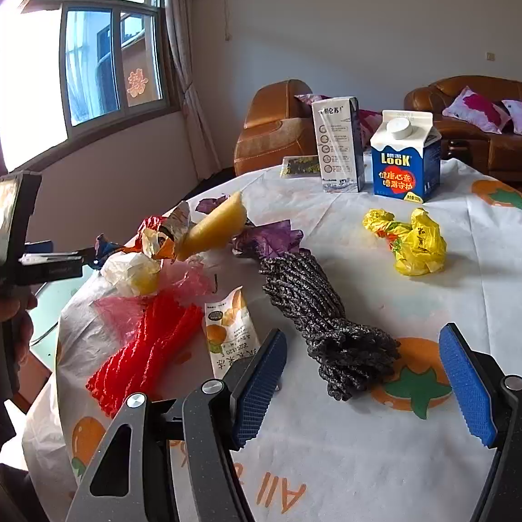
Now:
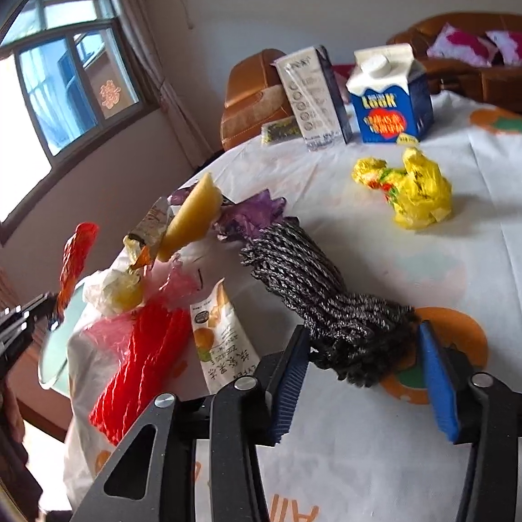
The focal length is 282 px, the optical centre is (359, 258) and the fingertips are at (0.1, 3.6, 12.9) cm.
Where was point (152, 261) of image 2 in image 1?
[174, 257]
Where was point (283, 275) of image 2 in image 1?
[292, 296]
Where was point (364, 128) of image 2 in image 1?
[377, 181]
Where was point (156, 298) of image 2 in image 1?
[169, 291]
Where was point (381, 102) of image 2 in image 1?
[397, 160]
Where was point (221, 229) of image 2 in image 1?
[238, 244]
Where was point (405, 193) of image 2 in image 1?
[408, 245]
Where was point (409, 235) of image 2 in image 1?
[405, 280]
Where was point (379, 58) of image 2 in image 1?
[403, 120]
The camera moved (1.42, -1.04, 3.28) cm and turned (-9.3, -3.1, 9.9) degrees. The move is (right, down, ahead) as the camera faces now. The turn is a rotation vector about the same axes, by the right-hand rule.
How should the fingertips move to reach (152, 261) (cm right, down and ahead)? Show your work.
In image 1: (174, 257)
Lens distortion: too large to triangulate
Depth ≈ 18.7 cm
Right of the camera ≈ -17.1 cm
Down from the camera ≈ 0.2 cm
Offset = (right, down, depth) − fingertips = (-17.1, 0.2, 18.7) − (0.1, 3.6, 12.9) = (-17.2, -3.4, 5.8) cm
Between the fingers? no
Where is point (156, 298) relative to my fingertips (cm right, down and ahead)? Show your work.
In image 1: (169, 291)
Lens distortion: too large to triangulate
Depth ≈ 17.1 cm
Right of the camera ≈ -15.4 cm
Down from the camera ≈ 3.0 cm
Offset = (right, down, depth) − fingertips = (-15.4, 3.0, 17.1) − (0.1, 3.6, 12.9) = (-15.5, -0.6, 4.2) cm
Between the fingers? no
